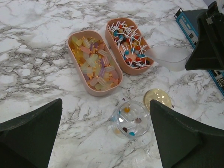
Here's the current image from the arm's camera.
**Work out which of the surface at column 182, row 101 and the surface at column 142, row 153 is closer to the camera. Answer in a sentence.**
For the surface at column 182, row 101 versus the surface at column 142, row 153, closer to the camera is the surface at column 142, row 153.

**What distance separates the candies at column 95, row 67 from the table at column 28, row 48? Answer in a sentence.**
Measured in 3D, the distance from the candies at column 95, row 67 to the table at column 28, row 48 is 7.7 inches.

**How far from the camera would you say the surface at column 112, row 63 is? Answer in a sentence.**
The surface at column 112, row 63 is at a depth of 16.3 inches.

